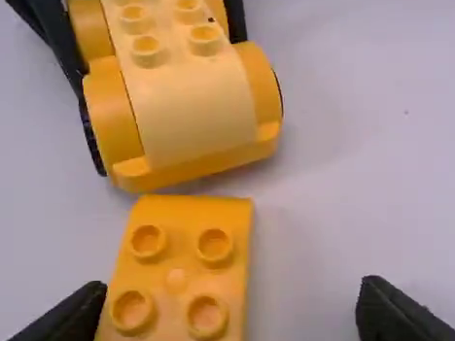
Input: Starting from the current fingertip position, how should the arm move in the gripper frame to reach the block in millimeters? No need to be exact. Positive means left and down and forward.
Output: [14, -8, -4]
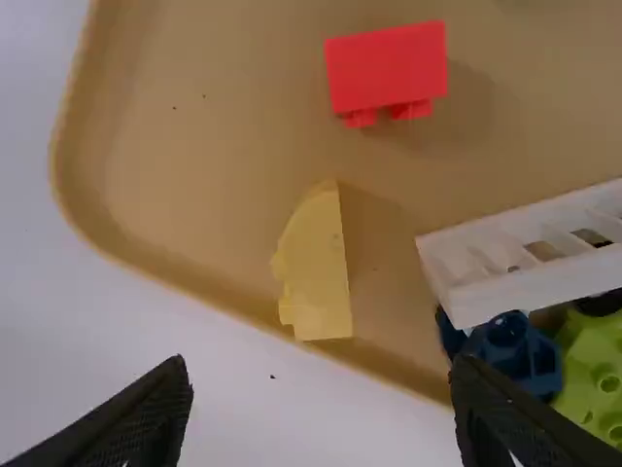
Input: Starting from the current fingertip position, how should the arm move in the gripper frame to reach the red block in millimeters? No need to be exact. Use signs: + is left and down and forward.
Output: [-19, -68, 45]
